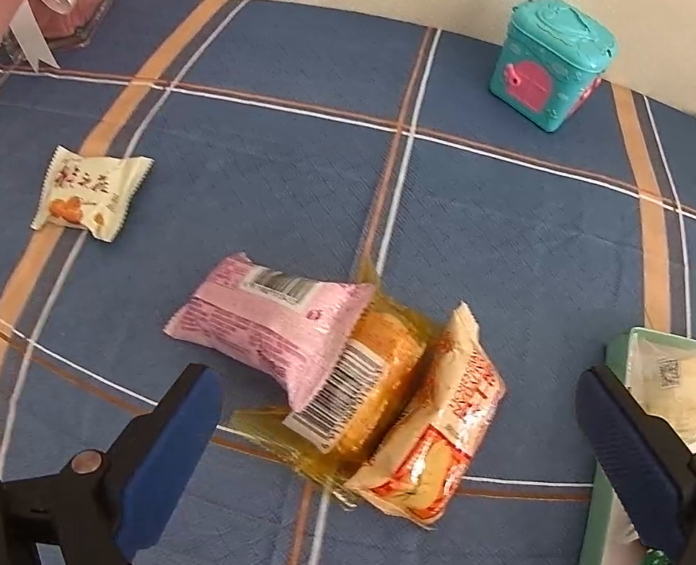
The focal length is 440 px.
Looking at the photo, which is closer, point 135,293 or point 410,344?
point 410,344

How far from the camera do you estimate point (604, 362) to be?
0.247 meters

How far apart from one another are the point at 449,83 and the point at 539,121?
0.269ft

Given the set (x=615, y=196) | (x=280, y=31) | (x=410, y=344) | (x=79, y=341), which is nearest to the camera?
(x=410, y=344)

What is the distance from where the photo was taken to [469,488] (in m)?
0.217

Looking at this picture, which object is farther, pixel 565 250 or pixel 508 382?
pixel 565 250

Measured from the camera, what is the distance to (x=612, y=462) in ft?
0.273

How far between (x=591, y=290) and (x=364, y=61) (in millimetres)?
259

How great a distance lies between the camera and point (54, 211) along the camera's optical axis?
0.825ft

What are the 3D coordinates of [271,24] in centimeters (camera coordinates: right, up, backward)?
(-7.8, 24.0, -36.3)

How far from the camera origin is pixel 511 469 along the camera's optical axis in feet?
0.724

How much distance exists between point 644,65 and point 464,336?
0.375 metres

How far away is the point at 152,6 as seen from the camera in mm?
377

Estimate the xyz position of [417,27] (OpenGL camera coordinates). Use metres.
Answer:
(0.063, 0.246, -0.375)

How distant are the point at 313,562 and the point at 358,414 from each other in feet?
0.298

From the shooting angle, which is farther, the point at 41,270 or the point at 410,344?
the point at 41,270

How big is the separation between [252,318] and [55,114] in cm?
29.1

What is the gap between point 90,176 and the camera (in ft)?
0.865

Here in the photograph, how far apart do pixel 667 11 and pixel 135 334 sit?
515 millimetres

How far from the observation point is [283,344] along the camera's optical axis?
0.187m

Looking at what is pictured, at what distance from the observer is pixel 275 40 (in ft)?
1.155

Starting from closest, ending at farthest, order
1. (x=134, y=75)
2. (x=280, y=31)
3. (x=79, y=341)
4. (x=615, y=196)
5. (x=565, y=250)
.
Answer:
(x=79, y=341) < (x=565, y=250) < (x=615, y=196) < (x=134, y=75) < (x=280, y=31)

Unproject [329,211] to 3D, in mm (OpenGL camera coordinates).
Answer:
(-12, 45, -280)
